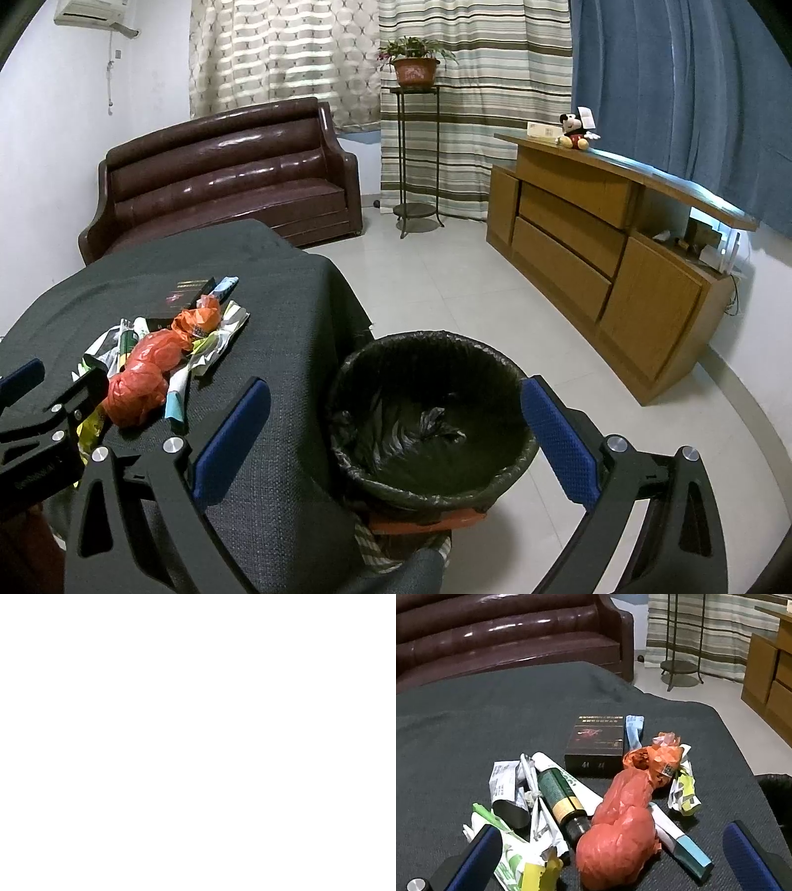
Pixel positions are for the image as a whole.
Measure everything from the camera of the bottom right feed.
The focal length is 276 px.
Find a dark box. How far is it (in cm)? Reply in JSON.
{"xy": [596, 741], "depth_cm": 27.3}
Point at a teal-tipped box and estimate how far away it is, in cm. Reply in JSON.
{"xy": [681, 846], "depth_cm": 17.8}
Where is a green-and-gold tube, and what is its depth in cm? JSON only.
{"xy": [561, 803], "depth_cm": 20.6}
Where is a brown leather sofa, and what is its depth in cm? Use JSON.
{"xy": [500, 629], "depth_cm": 175.8}
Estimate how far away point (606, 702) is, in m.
0.394
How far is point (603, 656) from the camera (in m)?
1.721
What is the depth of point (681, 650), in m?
2.017
